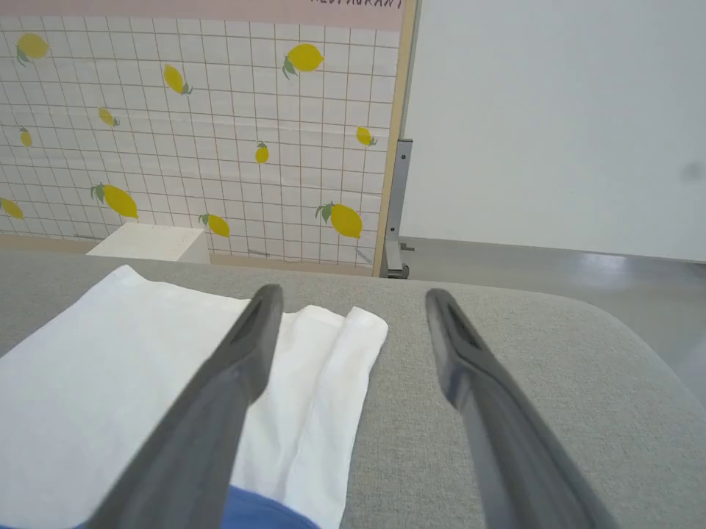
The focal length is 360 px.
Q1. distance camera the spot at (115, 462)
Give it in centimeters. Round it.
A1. I'd estimate 22 cm.

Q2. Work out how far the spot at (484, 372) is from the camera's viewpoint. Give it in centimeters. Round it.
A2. Looks like 8 cm.

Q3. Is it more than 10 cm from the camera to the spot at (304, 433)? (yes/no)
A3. yes

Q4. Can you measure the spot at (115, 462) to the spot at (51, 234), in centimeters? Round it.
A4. Roughly 105 cm.

